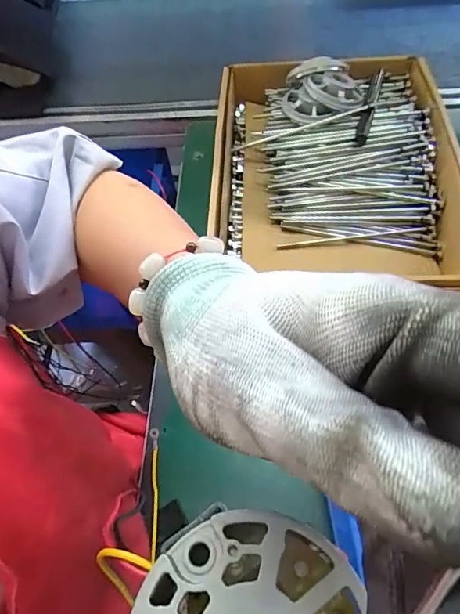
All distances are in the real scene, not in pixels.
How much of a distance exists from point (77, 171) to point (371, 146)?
37.0cm

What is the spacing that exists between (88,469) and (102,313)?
19.20 inches

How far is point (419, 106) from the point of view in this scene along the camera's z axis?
0.524 m

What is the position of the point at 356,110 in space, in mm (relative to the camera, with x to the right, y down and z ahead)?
(150, -235, 510)

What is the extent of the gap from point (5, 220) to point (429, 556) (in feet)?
0.750

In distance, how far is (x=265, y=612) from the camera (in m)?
0.146

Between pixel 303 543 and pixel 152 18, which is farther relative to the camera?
pixel 152 18

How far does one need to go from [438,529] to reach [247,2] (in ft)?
3.563

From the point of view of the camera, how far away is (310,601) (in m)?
0.146

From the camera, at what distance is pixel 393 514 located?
0.285 feet

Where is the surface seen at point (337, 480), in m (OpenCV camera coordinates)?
(0.023, 0.037, 0.096)

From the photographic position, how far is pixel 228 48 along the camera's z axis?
3.040 ft

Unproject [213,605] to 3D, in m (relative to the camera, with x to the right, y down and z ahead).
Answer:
(-0.005, 0.097, 0.148)

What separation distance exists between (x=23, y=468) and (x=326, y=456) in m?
0.179

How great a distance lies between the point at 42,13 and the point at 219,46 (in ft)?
1.153

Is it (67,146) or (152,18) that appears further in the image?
(152,18)

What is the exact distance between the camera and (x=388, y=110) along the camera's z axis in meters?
0.531

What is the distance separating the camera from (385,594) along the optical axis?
0.116 metres

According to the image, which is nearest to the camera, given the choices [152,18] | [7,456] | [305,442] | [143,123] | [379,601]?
[305,442]

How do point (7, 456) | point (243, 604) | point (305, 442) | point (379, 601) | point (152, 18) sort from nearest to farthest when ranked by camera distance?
point (305, 442) < point (379, 601) < point (243, 604) < point (7, 456) < point (152, 18)

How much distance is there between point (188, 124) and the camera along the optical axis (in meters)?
0.683

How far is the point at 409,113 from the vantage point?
1.720 ft

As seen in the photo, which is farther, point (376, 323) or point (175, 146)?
point (175, 146)
